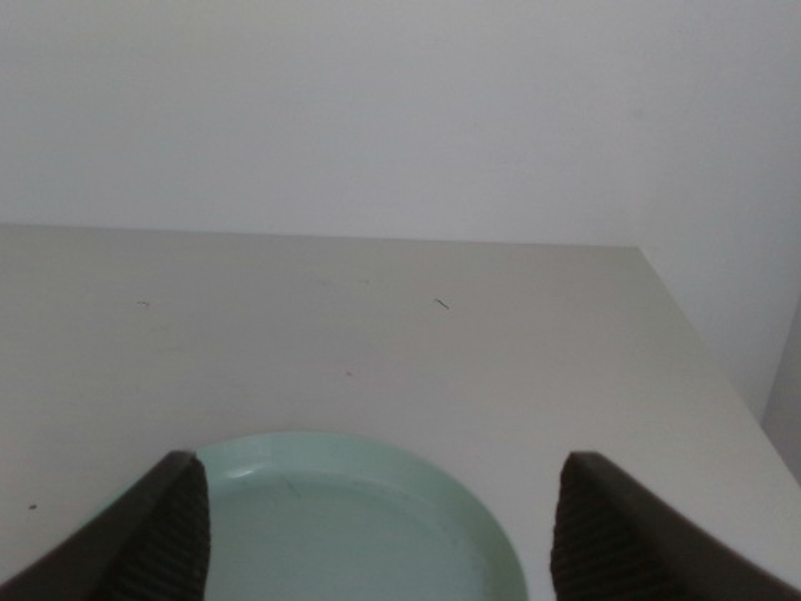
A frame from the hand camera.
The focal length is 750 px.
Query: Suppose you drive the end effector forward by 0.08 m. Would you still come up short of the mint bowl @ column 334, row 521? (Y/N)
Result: Y
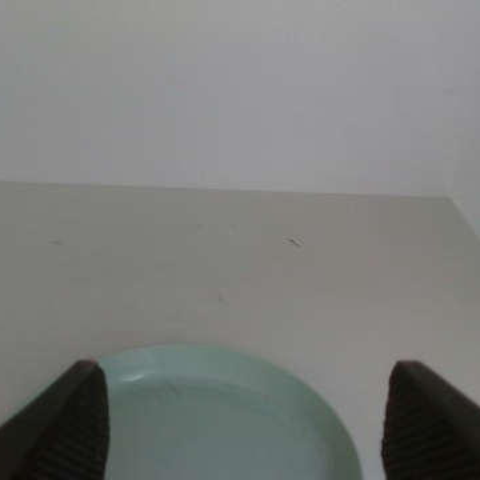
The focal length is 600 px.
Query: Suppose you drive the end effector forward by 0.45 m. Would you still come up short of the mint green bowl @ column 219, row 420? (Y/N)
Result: N
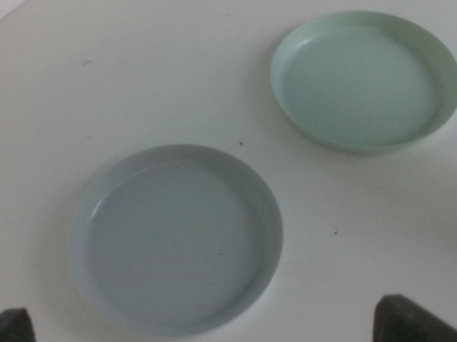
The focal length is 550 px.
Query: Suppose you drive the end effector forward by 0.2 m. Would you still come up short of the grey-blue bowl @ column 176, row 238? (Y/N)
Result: Y
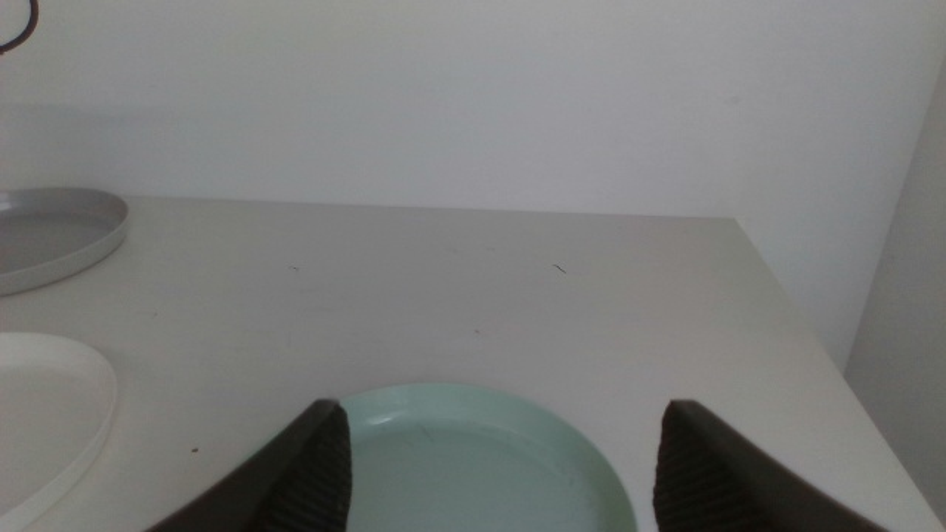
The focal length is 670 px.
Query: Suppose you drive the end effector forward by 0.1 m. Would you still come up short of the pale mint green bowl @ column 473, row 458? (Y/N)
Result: Y
